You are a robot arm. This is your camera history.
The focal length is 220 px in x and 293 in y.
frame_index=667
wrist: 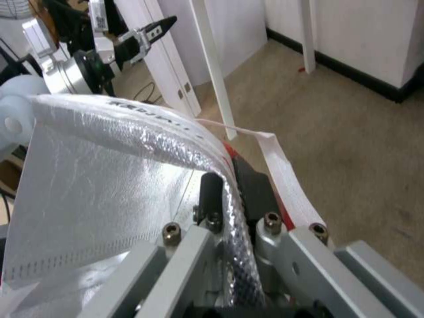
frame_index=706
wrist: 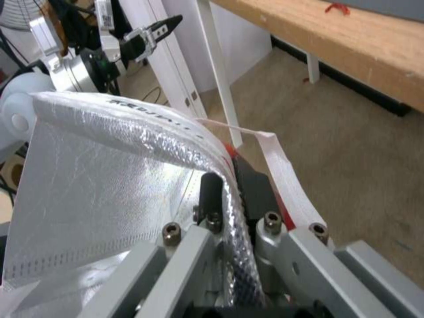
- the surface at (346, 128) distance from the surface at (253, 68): 0.733 meters
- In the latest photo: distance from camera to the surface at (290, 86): 1.266 meters
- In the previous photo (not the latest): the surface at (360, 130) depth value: 0.877 meters
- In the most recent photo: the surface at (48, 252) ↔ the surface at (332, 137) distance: 1.074 meters
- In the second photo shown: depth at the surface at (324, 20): 0.200 meters
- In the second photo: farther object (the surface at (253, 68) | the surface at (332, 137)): the surface at (253, 68)
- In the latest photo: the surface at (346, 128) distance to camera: 0.975 meters
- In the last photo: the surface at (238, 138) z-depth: 1.194 meters
